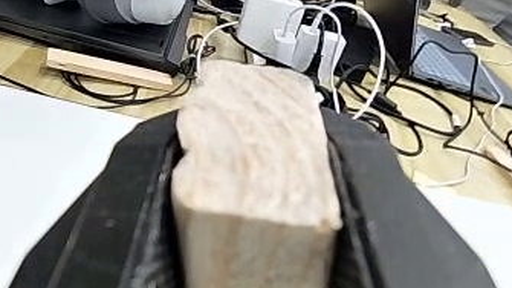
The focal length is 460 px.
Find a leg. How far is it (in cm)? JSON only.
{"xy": [252, 233], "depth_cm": 6.3}
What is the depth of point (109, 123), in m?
0.45
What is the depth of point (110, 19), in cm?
56.7
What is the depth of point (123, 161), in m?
0.07
